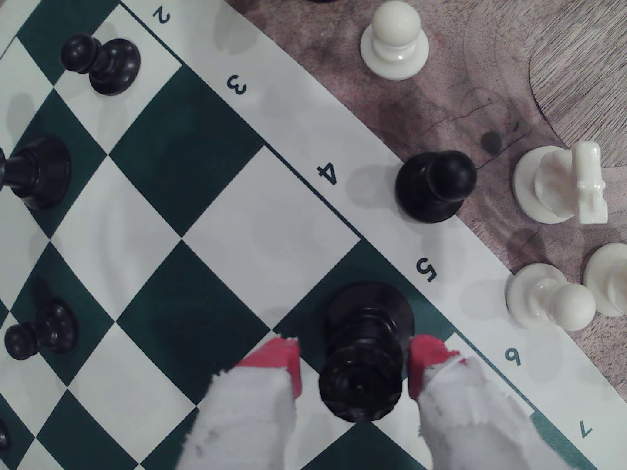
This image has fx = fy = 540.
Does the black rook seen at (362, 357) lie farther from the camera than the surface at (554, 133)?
No
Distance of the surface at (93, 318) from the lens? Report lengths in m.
Roughly 0.161 metres.
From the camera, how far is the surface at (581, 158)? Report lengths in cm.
10.4 centimetres.
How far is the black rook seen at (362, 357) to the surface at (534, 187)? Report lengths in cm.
Looks like 6.8 centimetres.
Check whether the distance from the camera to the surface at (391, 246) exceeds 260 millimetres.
No
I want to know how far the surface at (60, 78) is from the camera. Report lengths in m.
Maybe 0.157 metres.
